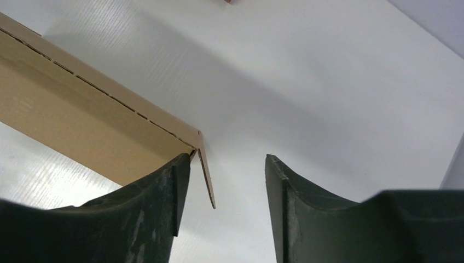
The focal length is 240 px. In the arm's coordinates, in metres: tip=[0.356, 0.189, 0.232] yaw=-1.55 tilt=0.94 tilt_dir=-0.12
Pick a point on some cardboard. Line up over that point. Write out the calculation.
Cardboard: at (67, 105)
Going straight down, the gripper lands at: (206, 150)
Offset right in the picture ≈ -0.110 m
Offset up in the picture ≈ 0.036 m
Picture right, in the arm's axes = (cos(yaw), sin(yaw)) = (cos(-1.55), sin(-1.55)) = (0.021, -1.000)
Picture up, in the arm's axes = (-sin(yaw), cos(yaw)) = (1.000, 0.021)
Move = offset right · picture right + offset up · picture up = -0.110 · (0.021, -1.000) + 0.036 · (1.000, 0.021) = (0.034, 0.111) m
New position = tip + move = (0.356, 0.189) + (0.034, 0.111) = (0.390, 0.300) m
Length of the move = √(0.034² + 0.111²) = 0.116 m
Lined up before the move (within 0.02 m)? 0.116 ≥ 0.02, so no
